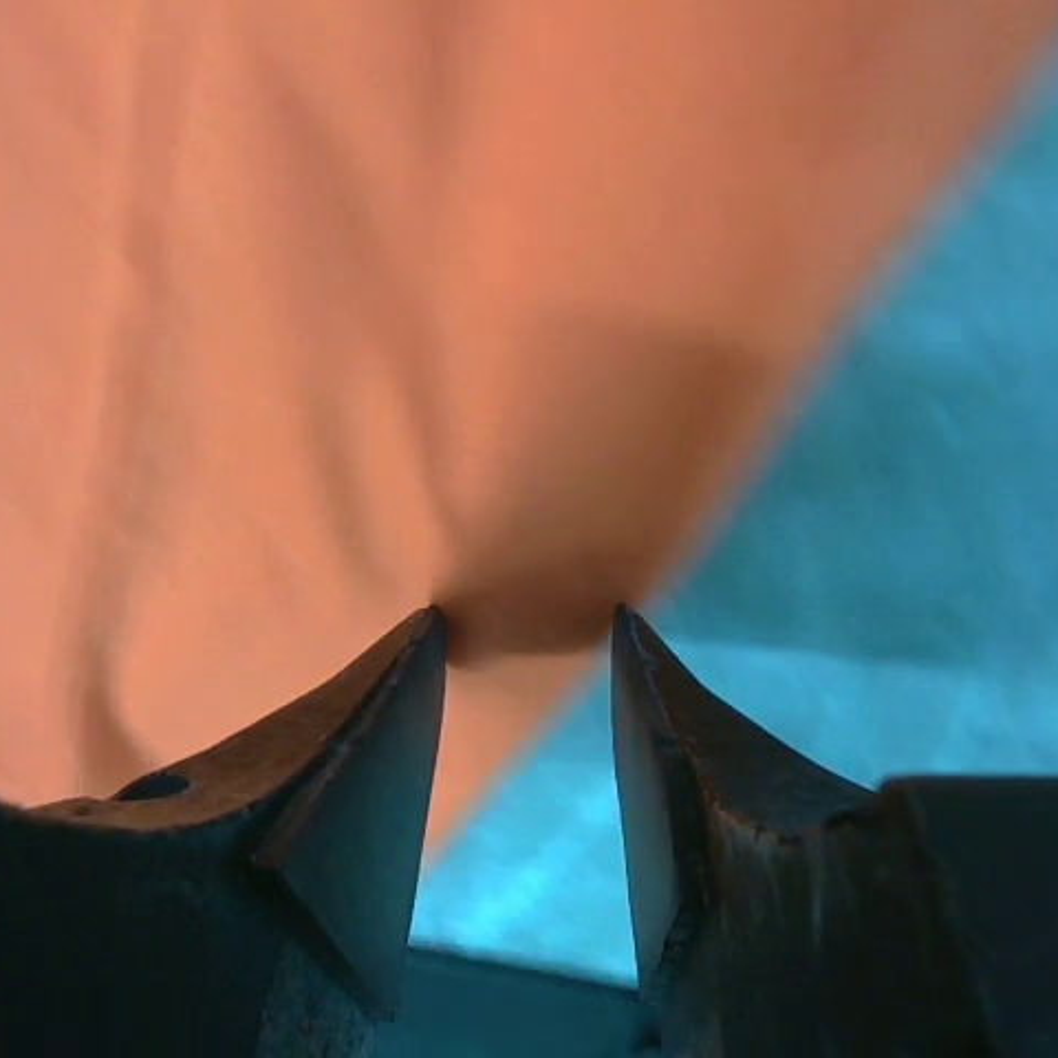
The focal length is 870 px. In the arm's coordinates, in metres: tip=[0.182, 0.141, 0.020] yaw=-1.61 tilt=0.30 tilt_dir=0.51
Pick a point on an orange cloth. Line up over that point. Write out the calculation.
Orange cloth: pixel (270, 325)
Spot straight below the gripper: (535, 594)
Gap right in the picture ≈ -0.040 m
Gap up in the picture ≈ 0.049 m
Picture right, in the arm's axes = (cos(yaw), sin(yaw)) = (cos(-1.61), sin(-1.61)) = (-0.039, -0.999)
Picture up, in the arm's axes = (-sin(yaw), cos(yaw)) = (0.999, -0.039)
Move = gap right × picture right + gap up × picture up = -0.040 × (-0.039, -0.999) + 0.049 × (0.999, -0.039) = (0.051, 0.038) m
Goal = tip + move = (0.182, 0.141) + (0.051, 0.038) = (0.233, 0.179) m
Length of the move = √(0.051² + 0.038²) = 0.064 m
Lined up before moving (within 0.02 m)? 0.064 ≥ 0.02, so no
